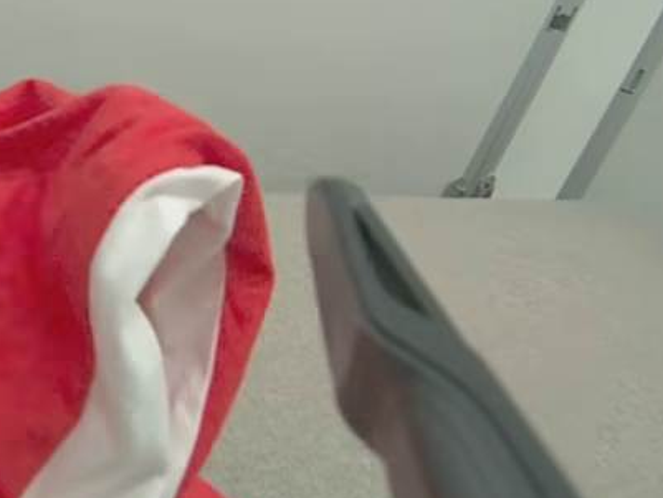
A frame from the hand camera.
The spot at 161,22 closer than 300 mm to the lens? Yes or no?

No.

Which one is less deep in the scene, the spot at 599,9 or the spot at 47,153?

The spot at 47,153.

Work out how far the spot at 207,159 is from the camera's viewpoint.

168 mm.

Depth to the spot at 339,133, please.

1089 mm.

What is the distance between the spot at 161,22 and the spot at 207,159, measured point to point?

669 mm.

